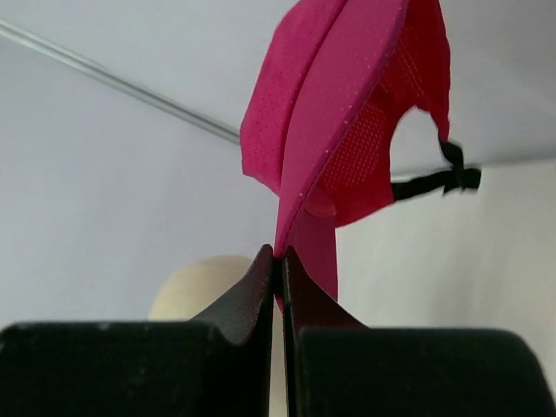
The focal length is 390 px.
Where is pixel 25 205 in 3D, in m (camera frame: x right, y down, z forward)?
(-0.546, -0.007, 0.829)

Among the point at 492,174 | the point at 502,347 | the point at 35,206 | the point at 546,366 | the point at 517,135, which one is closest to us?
the point at 502,347

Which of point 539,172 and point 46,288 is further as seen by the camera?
point 46,288

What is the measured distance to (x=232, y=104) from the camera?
0.832 m

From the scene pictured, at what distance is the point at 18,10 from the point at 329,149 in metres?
0.887

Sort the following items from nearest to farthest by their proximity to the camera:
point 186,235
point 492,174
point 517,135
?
point 517,135 < point 492,174 < point 186,235

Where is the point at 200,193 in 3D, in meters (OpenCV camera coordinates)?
(-0.196, -0.039, 0.980)

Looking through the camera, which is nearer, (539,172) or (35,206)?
(539,172)

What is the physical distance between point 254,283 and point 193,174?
0.901 m

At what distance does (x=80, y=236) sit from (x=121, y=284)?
145mm

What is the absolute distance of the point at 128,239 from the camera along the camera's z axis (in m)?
0.913

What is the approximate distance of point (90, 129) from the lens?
875 millimetres

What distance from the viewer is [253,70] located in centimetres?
64.9

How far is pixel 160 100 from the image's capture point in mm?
914

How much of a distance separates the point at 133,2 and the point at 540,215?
67.7 cm

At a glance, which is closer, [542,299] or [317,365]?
[317,365]

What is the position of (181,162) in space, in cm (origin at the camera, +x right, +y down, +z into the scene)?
(-24.1, -11.4, 95.8)

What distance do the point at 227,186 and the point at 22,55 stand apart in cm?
53.2

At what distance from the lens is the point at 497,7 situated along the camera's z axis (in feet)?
1.142

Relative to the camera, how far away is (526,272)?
528mm

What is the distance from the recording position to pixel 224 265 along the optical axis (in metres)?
0.398

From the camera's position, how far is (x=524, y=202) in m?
0.569

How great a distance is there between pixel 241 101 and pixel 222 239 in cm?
37.2
